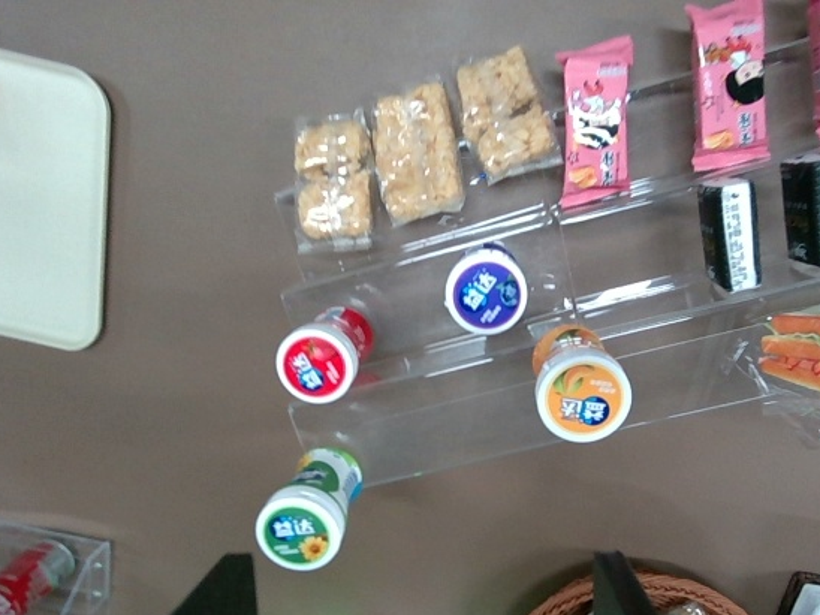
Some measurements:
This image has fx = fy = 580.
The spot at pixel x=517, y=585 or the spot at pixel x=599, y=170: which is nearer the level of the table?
The spot at pixel x=517, y=585
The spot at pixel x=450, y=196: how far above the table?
Approximately 6.0 centimetres
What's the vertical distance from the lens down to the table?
Approximately 55.0 centimetres
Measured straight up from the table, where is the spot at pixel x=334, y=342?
Approximately 16.9 centimetres
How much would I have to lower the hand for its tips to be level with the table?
Approximately 41.7 centimetres
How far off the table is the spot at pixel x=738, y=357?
Approximately 2.2 centimetres
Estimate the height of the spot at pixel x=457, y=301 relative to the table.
Approximately 16.8 centimetres
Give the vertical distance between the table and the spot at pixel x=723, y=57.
Approximately 5.8 centimetres
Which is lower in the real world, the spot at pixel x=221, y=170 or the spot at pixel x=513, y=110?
The spot at pixel x=221, y=170
